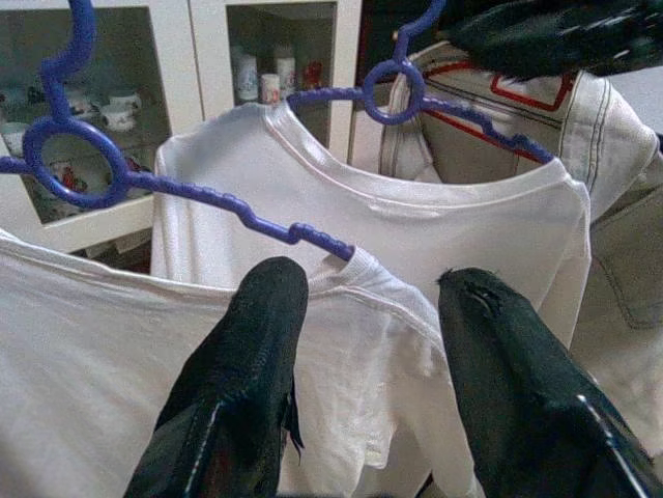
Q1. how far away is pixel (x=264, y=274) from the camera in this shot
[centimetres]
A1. The depth is 9.1 cm.

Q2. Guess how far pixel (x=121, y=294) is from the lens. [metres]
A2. The depth is 0.237 m.

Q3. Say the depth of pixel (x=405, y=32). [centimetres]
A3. Its depth is about 24.4 cm.

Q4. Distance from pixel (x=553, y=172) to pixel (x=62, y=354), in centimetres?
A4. It comes to 37.0 cm.

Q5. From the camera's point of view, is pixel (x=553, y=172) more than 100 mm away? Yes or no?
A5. Yes

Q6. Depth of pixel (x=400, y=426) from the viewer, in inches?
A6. I'd estimate 13.0 in.

